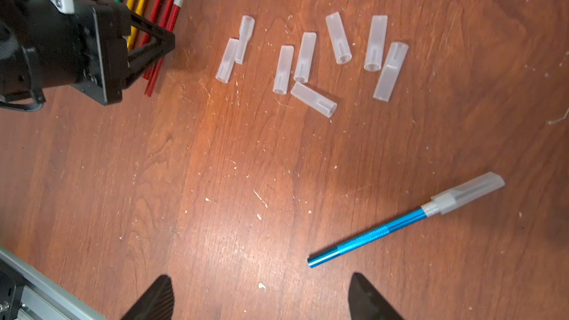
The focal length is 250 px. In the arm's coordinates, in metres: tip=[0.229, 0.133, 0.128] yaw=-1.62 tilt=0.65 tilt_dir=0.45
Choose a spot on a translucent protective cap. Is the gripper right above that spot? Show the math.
Translucent protective cap: pixel (453, 198)
Going straight down, the gripper lands at: (313, 225)
Offset right in the picture ≈ 0.098 m
Offset up in the picture ≈ 0.026 m
Picture right, in the arm's axes = (cos(yaw), sin(yaw)) = (cos(-1.62), sin(-1.62)) = (-0.049, -0.999)
Picture up, in the arm's axes = (-sin(yaw), cos(yaw)) = (0.999, -0.049)
Move = offset right × picture right + offset up × picture up = 0.098 × (-0.049, -0.999) + 0.026 × (0.999, -0.049) = (0.021, -0.099) m
Target = tip + move = (0.229, 0.133) + (0.021, -0.099) = (0.250, 0.034) m
Length of the move = √(0.021² + (-0.099)²) = 0.101 m
Lined up (within 0.02 m)? 0.101 ≥ 0.02, so no
